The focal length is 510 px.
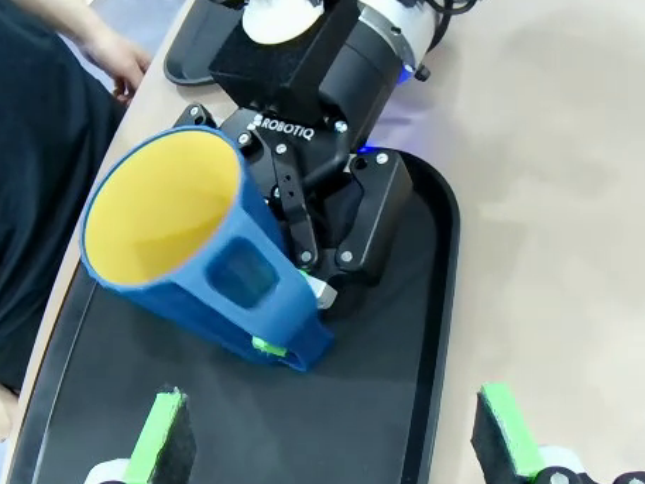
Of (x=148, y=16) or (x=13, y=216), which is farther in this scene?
(x=148, y=16)

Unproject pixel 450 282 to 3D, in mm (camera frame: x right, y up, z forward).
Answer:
(66, -21, 258)

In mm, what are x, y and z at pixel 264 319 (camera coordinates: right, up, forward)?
(-24, -32, 208)

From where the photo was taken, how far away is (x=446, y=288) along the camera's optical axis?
0.258 metres

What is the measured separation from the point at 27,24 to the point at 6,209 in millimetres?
187

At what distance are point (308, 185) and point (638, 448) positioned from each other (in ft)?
0.670

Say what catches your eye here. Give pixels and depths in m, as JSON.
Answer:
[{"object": "mug", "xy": [196, 261], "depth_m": 0.179}]

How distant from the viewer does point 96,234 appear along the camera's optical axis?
0.216 m

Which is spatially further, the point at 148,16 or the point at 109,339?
the point at 148,16

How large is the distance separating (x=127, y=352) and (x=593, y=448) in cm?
27.9

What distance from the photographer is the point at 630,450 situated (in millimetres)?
197

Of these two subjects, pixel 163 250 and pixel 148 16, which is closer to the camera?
pixel 163 250

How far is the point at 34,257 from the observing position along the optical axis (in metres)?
0.415

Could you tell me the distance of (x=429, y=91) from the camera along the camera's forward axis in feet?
1.145

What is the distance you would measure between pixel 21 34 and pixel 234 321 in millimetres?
387

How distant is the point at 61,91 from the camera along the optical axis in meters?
0.432

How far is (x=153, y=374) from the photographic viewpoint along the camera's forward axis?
297mm

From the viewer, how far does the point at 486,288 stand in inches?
10.38
